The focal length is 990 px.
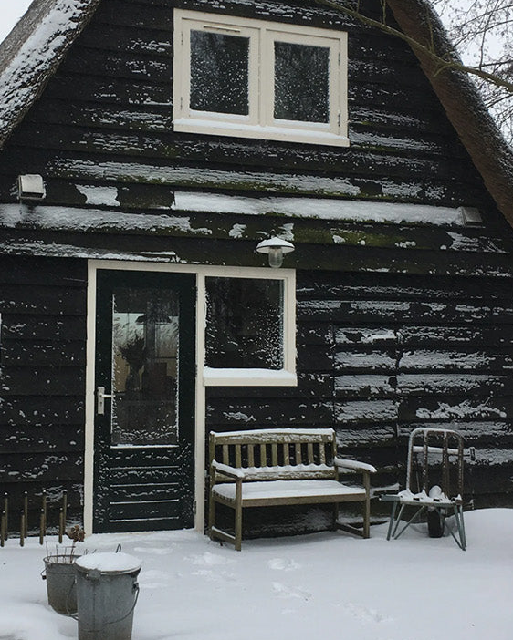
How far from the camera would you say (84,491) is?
7.89m

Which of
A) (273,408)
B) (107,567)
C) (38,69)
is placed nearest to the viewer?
(107,567)

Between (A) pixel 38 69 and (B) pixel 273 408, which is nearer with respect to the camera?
(A) pixel 38 69

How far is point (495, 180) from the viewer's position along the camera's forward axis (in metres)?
9.23

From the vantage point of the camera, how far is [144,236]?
26.4 ft

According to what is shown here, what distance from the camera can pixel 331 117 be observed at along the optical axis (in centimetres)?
899

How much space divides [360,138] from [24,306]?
348 cm

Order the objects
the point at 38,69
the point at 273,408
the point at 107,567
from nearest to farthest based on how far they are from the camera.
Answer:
the point at 107,567
the point at 38,69
the point at 273,408

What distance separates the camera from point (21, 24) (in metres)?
11.0

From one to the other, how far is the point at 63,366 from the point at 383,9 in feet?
13.0

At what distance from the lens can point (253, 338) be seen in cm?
863

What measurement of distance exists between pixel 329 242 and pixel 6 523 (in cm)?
359

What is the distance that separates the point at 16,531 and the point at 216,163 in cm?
346

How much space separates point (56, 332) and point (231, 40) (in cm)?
306

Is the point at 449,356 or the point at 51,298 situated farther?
the point at 449,356

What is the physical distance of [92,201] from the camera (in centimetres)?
785

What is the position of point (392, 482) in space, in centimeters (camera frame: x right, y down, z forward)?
(122, 146, 908)

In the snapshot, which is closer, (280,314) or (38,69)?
(38,69)

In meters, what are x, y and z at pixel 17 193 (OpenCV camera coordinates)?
(-1.86, -0.99, 7.57)

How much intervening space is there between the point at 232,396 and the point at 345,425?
1146 mm

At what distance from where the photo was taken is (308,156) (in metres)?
8.82

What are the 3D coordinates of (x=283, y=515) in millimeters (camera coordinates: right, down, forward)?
(223, 1670, 8564)

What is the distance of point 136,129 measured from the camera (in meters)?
8.08
